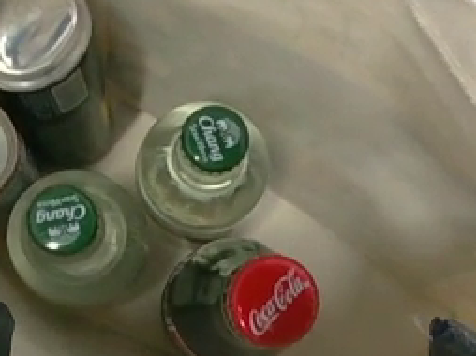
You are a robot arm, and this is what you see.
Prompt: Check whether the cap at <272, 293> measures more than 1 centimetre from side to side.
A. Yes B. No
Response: A

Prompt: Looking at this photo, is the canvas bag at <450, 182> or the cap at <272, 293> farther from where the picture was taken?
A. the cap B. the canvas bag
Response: B

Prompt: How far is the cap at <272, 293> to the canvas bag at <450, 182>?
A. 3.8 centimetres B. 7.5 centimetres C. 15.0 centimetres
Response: C

